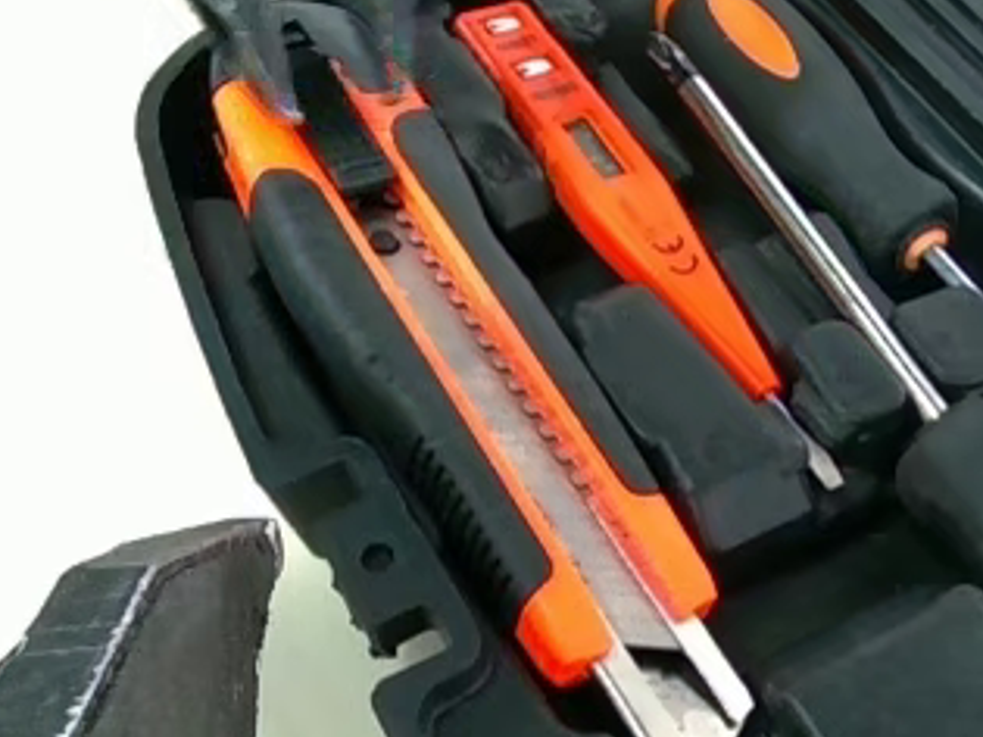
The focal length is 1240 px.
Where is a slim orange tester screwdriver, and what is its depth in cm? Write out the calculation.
Location: (610, 185)
Edges: (619, 270), (692, 221)
Size in the image = √((692 − 619)² + (270 − 221)²) = 88 px
Physical size ≈ 1.6 cm
Depth = focal length × physical size / size in the image = 1240 × 1.6 / 88 = 22.5 cm
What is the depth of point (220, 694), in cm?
8.8
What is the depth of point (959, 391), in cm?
19.7
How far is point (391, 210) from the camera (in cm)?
20.7
